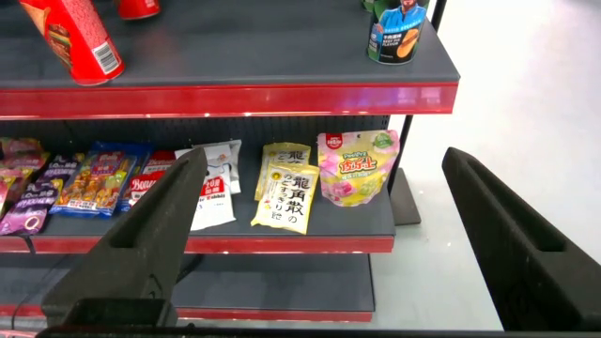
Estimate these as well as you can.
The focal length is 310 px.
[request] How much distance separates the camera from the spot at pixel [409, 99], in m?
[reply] 0.399 m
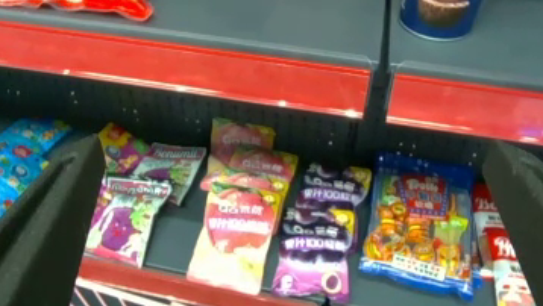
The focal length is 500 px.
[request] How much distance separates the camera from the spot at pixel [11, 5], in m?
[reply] 0.461 m
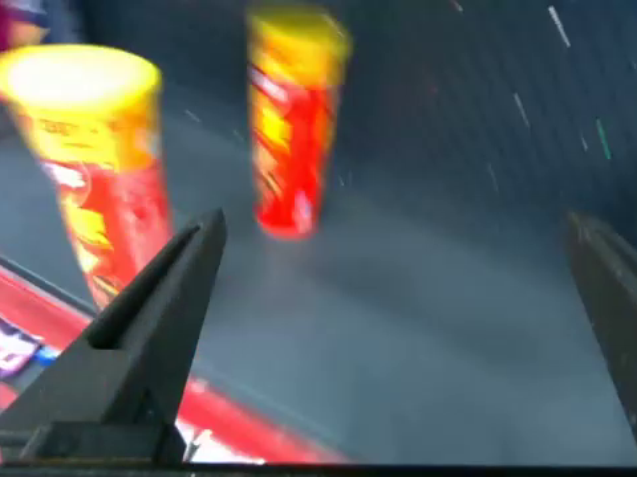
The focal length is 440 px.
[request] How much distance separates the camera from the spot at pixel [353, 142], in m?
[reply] 0.520 m
